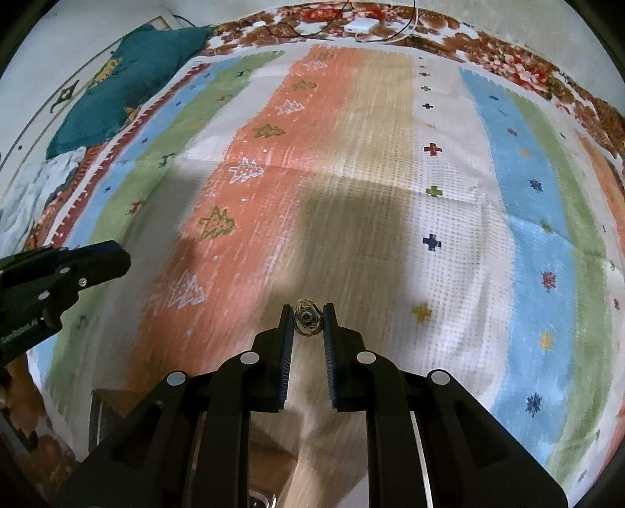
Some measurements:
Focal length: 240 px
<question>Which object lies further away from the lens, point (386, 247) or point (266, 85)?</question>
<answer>point (266, 85)</answer>
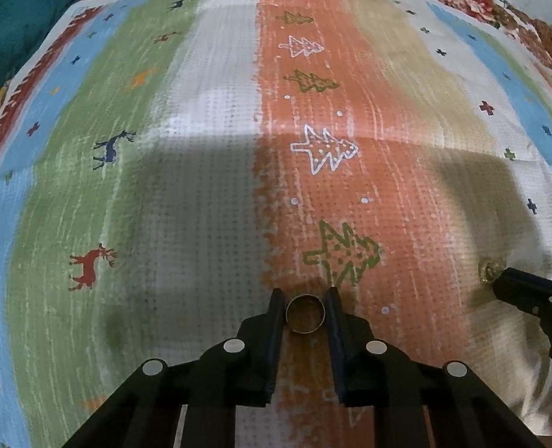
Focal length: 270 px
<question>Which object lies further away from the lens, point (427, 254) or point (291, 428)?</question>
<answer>point (427, 254)</answer>
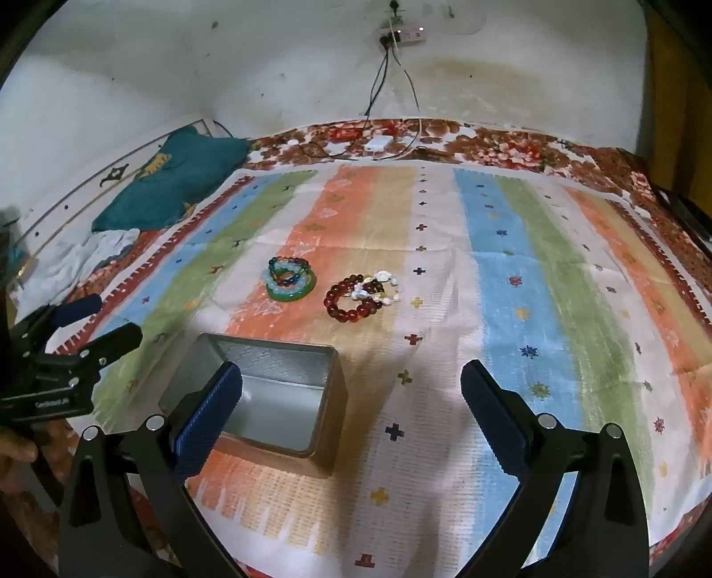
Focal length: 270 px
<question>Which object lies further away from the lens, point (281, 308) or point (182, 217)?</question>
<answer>point (182, 217)</answer>
